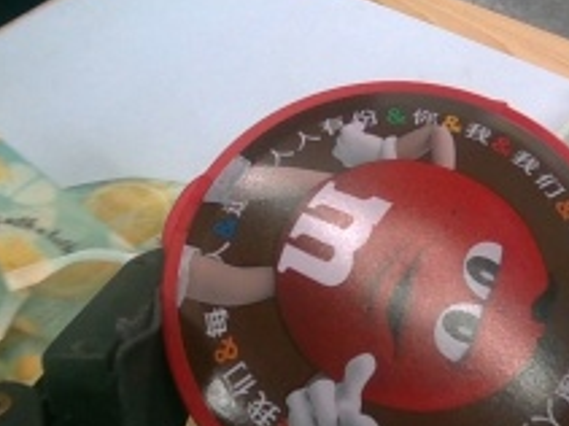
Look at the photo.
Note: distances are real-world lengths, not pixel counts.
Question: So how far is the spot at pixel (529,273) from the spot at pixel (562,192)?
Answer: About 1.3 centimeters.

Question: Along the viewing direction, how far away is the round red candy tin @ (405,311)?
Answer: About 7.6 centimeters.

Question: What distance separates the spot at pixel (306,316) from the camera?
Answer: About 7.8 centimeters.

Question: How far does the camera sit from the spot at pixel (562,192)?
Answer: About 7.9 centimeters.

